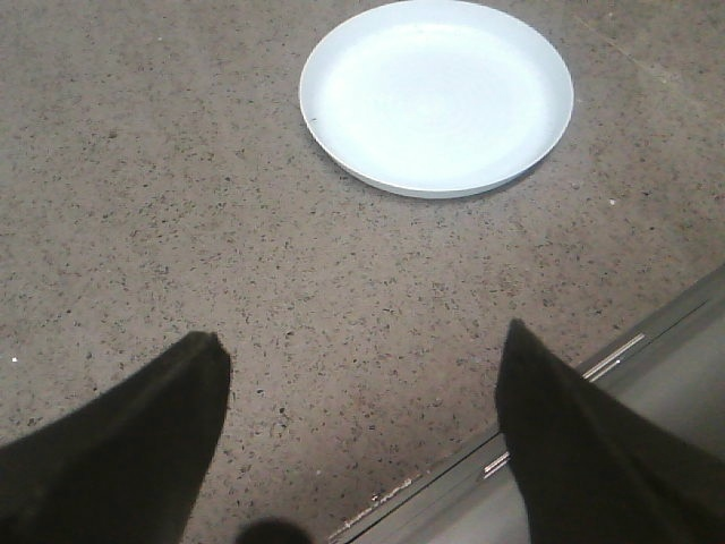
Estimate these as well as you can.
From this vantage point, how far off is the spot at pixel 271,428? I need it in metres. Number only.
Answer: 0.279
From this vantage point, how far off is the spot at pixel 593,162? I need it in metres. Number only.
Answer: 0.360
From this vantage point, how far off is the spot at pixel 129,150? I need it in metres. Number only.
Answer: 0.382
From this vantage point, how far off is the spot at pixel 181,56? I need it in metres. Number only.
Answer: 0.432
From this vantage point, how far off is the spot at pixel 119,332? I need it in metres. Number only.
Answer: 0.310
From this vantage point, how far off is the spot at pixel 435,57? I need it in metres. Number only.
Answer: 0.413
